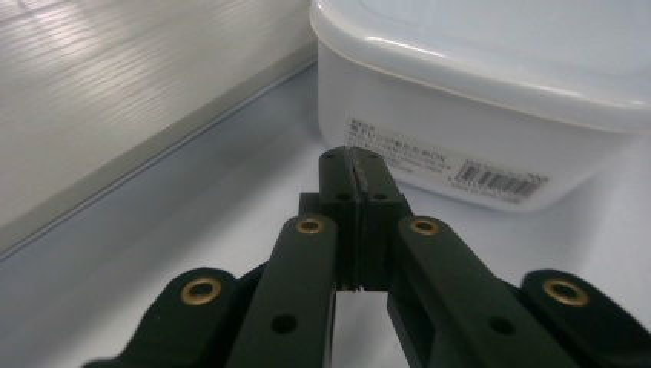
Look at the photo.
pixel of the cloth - No cloth in this image.
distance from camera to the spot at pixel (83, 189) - 4.7in.
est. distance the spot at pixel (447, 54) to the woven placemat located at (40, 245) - Woven placemat not found.
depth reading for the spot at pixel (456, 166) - 4.6in.
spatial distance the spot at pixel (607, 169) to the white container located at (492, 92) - 4.2in.
